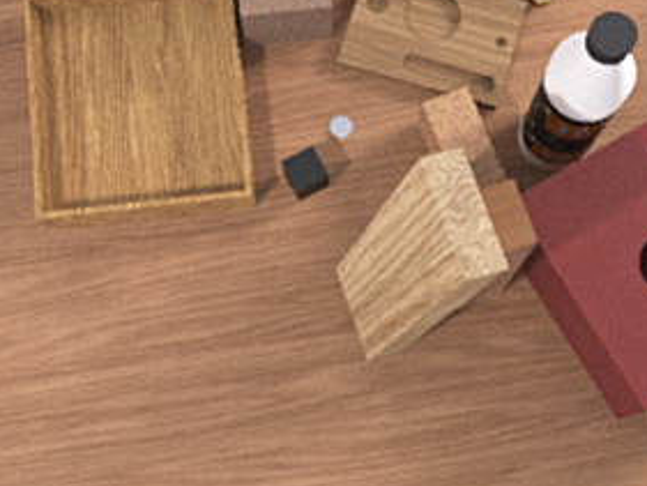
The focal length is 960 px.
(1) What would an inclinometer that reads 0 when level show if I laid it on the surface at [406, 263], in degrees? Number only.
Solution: 75
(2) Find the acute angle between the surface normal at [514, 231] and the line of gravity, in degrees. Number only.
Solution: 0
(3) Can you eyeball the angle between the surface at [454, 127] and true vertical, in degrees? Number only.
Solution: 90
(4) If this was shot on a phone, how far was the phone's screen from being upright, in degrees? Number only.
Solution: 75
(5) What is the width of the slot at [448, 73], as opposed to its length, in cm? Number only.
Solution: 1.5
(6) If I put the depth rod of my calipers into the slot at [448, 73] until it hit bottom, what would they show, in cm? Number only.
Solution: 0.4
